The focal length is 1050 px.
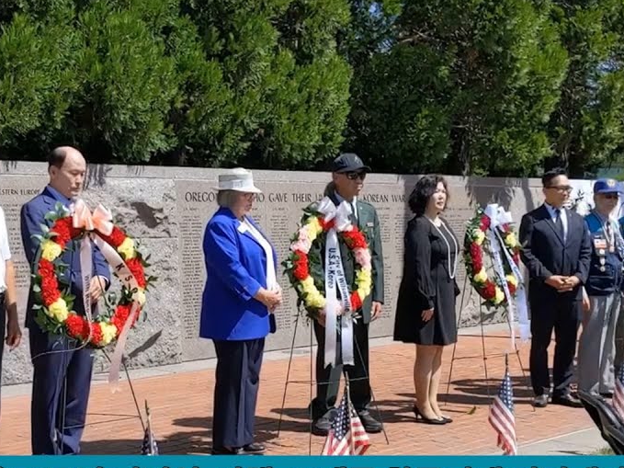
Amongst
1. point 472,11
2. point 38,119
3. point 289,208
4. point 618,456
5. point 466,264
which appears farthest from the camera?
point 472,11

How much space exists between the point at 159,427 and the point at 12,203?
10.9 feet

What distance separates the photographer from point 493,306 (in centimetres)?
981

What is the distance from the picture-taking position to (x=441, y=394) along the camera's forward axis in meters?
10.5

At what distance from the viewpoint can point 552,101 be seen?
17586mm

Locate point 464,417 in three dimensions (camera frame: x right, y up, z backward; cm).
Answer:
(132, -160, -923)

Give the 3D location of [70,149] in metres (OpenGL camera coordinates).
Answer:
(-1.53, 0.54, -6.58)

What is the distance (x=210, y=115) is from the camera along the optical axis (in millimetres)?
13472

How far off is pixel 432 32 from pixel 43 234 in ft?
39.5

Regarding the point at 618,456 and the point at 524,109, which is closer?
the point at 618,456

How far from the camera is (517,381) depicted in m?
11.3

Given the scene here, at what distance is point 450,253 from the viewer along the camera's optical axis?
8.81m

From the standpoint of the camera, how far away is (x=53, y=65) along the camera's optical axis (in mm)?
11552

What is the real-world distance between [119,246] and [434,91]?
1138cm

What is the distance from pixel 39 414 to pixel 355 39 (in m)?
11.7

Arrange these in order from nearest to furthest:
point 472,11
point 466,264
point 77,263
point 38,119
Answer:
point 77,263, point 466,264, point 38,119, point 472,11

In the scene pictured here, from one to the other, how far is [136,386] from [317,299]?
11.8ft

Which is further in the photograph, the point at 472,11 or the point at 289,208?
the point at 472,11

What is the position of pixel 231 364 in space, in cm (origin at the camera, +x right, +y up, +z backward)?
(-55, -89, -713)

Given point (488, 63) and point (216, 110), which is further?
point (488, 63)

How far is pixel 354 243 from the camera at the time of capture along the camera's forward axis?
26.5 feet

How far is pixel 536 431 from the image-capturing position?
338 inches

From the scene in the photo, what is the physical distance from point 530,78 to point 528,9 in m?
1.09
